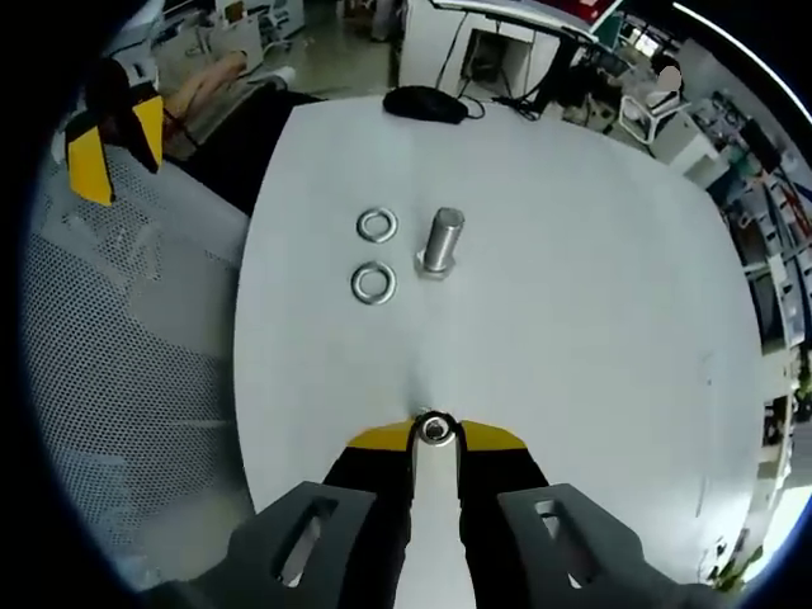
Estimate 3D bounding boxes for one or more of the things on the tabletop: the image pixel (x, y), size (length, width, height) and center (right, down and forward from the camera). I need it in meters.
- silver metal bolt: [437, 260]; [0.024, 0.022, 0.068]; [0.024, -0.037, 0.187] m

